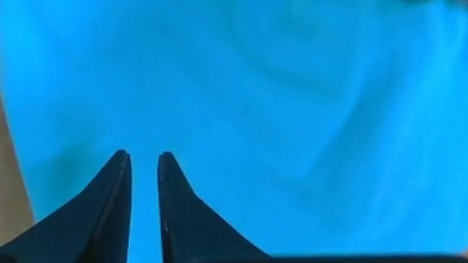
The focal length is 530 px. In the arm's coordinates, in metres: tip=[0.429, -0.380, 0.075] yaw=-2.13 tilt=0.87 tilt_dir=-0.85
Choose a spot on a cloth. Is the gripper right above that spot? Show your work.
Cloth: at (162, 4)
Spot straight below the gripper: (107, 143)
Error right in the image ≈ 0.021 m
Error up in the image ≈ 0.051 m
Image right, in the arm's axes = (cos(yaw), sin(yaw)) = (cos(-2.13), sin(-2.13)) = (-0.531, -0.848)
Image up, in the arm's axes = (-sin(yaw), cos(yaw)) = (0.848, -0.531)
Move = error right × image right + error up × image up = 0.021 × (-0.531, -0.848) + 0.051 × (0.848, -0.531) = (0.032, -0.045) m
Goal = tip + move = (0.429, -0.380) + (0.032, -0.045) = (0.461, -0.425) m
Distance to move = √(0.032² + (-0.045)²) = 0.055 m
Lined up (within 0.02 m)? 0.055 ≥ 0.02, so no
